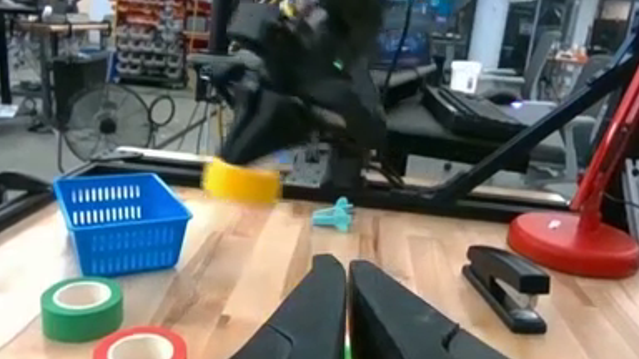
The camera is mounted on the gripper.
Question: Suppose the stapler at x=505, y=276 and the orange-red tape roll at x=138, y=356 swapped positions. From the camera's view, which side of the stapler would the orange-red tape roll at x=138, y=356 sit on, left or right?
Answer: right

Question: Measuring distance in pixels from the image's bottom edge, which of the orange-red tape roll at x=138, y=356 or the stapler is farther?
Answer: the stapler

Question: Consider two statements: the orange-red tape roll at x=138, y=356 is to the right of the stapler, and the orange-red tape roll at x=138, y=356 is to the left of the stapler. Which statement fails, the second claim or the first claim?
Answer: the first claim

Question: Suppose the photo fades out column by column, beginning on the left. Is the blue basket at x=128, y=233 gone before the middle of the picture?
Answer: yes

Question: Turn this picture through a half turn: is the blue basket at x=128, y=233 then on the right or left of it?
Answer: right

